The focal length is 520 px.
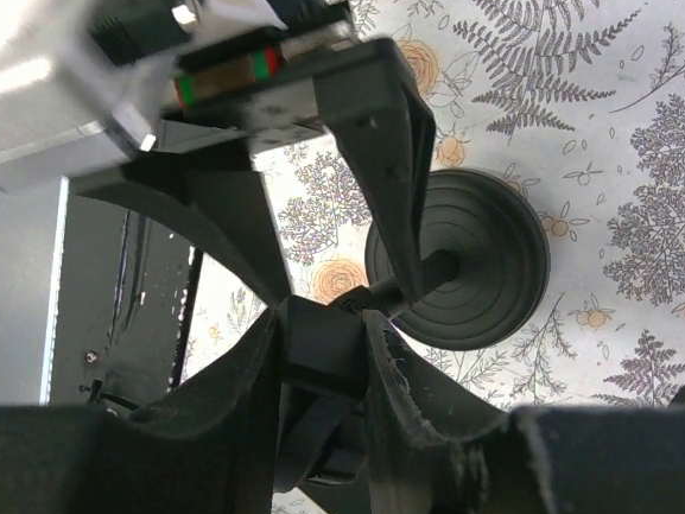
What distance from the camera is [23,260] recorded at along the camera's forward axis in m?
0.431

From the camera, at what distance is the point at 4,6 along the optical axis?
8.3 cm

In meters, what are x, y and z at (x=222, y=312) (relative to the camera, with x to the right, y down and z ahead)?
(-0.092, 0.043, 0.390)

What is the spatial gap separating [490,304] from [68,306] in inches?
13.39

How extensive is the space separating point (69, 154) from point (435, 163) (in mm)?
260

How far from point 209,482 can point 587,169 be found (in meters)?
0.306

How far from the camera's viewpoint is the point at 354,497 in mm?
375

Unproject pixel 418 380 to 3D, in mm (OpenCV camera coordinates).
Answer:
(13, 22, 92)

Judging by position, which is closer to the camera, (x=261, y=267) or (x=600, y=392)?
(x=261, y=267)

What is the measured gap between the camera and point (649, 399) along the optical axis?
12.54 inches

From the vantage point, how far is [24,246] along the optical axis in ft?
1.403

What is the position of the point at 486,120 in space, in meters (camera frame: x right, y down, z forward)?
(0.087, -0.083, 0.315)

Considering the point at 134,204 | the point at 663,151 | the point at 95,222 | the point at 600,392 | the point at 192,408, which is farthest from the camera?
the point at 95,222

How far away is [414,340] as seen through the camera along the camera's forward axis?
0.341 meters

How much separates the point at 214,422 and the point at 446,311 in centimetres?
27.3

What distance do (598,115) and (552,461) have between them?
1.022 ft

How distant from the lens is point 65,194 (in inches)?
16.02

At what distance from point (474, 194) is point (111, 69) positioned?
0.251 m

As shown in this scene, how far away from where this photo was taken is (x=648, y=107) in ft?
0.953

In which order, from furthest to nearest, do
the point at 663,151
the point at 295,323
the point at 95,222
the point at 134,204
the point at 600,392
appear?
1. the point at 95,222
2. the point at 600,392
3. the point at 663,151
4. the point at 134,204
5. the point at 295,323

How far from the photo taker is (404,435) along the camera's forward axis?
0.064 metres

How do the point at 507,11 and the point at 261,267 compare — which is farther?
the point at 507,11

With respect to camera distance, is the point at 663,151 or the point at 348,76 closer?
the point at 348,76
